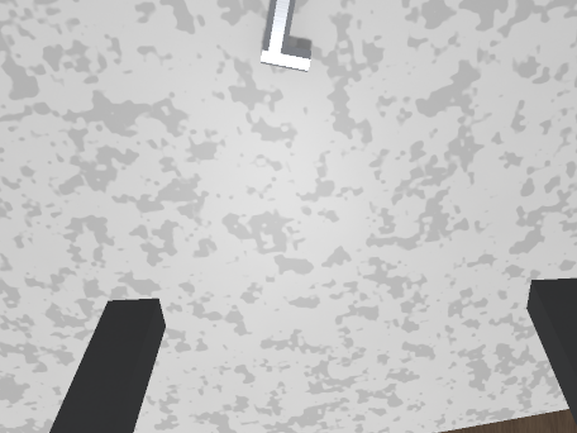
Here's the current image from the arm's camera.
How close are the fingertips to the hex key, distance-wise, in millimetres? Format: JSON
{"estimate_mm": 116}
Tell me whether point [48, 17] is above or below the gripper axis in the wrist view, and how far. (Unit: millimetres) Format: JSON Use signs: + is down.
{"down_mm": -44}
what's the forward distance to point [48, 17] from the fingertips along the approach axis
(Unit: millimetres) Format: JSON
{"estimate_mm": 111}
